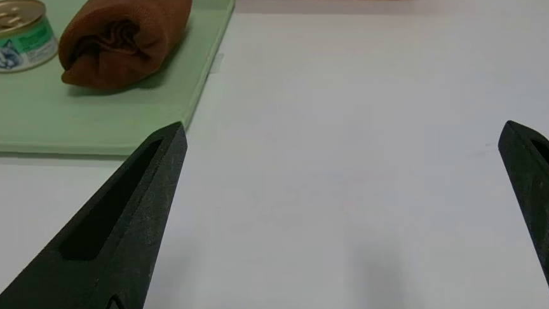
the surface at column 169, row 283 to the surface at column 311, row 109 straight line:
6.2 inches
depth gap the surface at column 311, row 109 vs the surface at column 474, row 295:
4.5 inches
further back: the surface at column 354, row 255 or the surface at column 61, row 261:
the surface at column 354, row 255
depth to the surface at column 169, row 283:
8.2 inches
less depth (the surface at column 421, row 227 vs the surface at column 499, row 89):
the surface at column 421, row 227
